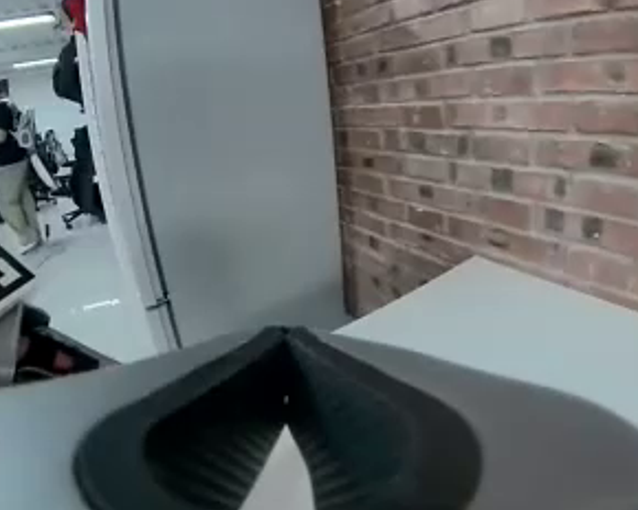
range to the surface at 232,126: 66 centimeters.
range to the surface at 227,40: 59 centimeters.
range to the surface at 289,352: 11 centimeters.
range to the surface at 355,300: 113 centimeters.
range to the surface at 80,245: 282 centimeters.
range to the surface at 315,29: 69 centimeters.
